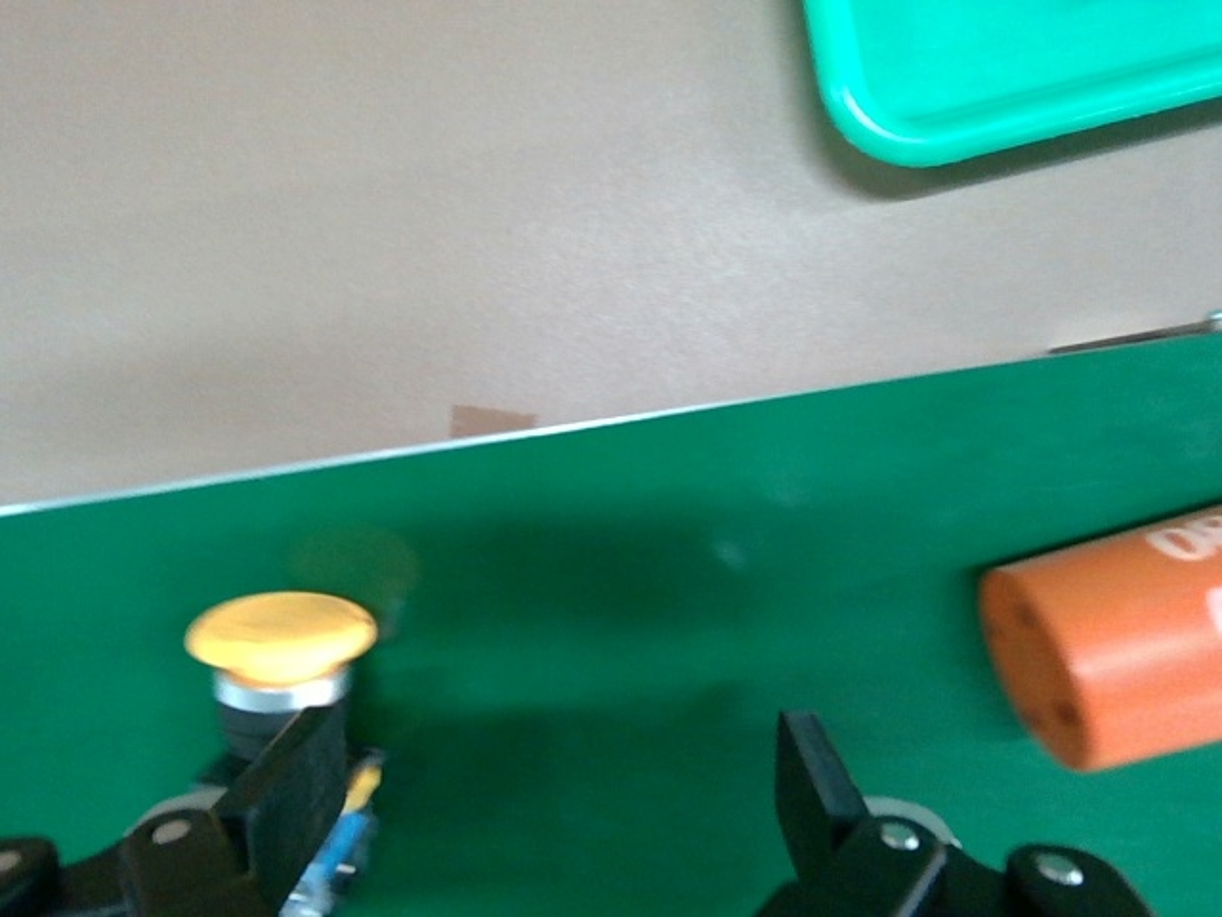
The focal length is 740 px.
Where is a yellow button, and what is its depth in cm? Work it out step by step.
Pixel: (273, 639)
Edge pixels: (186, 639), (375, 639)
Span in the image = 375 - 186 = 189 px
Physical span ≈ 4.6 cm
Distance from the camera = focal length × physical span / span in the image = 740 × 4.6 / 189 = 18.0 cm
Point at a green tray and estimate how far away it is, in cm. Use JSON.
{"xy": [604, 600], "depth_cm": 18.2}
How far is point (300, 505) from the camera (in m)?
0.185
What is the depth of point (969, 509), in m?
0.176
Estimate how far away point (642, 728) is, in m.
0.183
